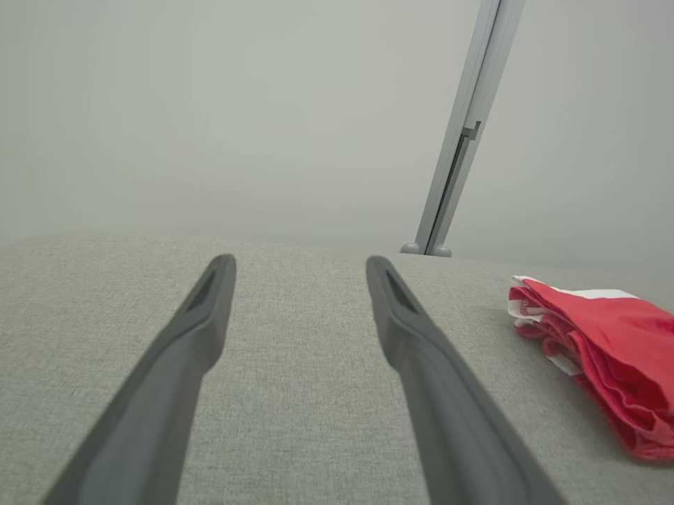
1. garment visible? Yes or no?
yes
